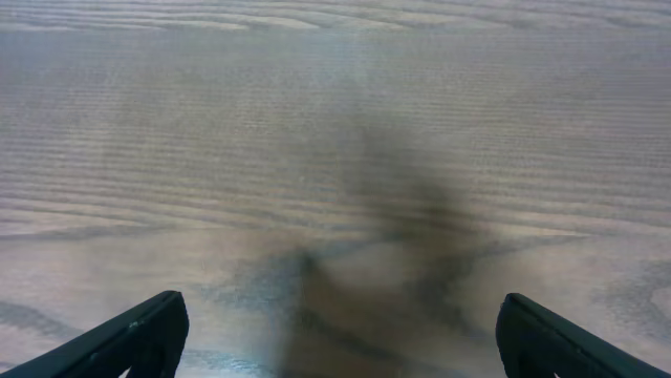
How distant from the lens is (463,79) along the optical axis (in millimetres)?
256

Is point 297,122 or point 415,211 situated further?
point 297,122

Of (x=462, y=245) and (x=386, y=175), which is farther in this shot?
(x=386, y=175)

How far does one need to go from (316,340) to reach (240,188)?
0.343ft

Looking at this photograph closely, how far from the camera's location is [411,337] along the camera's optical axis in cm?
17.8

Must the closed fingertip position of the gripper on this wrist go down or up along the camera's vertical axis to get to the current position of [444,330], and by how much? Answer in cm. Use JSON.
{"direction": "down", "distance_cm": 4.0}

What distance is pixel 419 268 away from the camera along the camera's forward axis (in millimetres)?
194

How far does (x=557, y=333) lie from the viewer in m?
0.07

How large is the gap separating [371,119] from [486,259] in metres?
0.12

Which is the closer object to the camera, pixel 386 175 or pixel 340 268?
pixel 340 268

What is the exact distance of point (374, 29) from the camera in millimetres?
283

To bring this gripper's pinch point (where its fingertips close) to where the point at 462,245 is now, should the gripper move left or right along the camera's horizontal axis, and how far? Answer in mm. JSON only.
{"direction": "right", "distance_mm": 74}

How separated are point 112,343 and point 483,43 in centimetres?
30.0

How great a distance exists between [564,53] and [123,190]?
34.0 cm

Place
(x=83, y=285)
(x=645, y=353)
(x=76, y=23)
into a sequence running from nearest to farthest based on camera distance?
(x=645, y=353), (x=83, y=285), (x=76, y=23)

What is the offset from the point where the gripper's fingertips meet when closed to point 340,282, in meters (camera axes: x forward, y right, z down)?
(0.096, 0.002, 0.019)

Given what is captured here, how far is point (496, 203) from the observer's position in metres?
0.21

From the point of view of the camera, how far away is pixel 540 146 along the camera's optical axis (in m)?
0.23

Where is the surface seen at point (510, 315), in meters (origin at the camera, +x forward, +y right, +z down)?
(0.088, 0.045, 0.033)

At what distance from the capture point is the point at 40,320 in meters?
0.19

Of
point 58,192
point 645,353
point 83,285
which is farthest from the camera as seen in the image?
point 58,192

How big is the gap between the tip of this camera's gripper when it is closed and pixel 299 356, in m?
0.10

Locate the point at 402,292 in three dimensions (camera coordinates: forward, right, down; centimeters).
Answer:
(18.8, 3.5, 5.7)

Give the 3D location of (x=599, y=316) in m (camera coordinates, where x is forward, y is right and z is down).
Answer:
(0.178, 0.138, 0.067)

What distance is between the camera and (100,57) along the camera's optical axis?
0.28 meters

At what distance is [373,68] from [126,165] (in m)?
0.19

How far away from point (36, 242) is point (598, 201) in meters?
0.35
